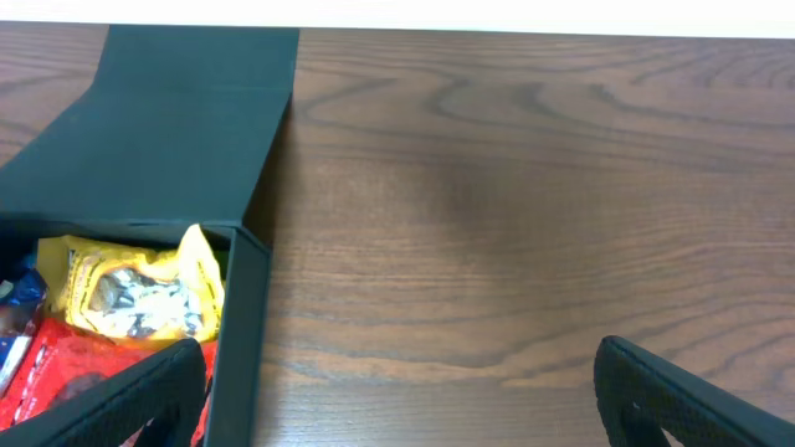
(1) If I pad the canvas so the box seen at (139,168) ends up centred, which side needs no padding, left or right?
Solution: right
(2) Would someone who claims the yellow packet seen at (133,293) lies left of the image centre be mistaken?
Solution: no
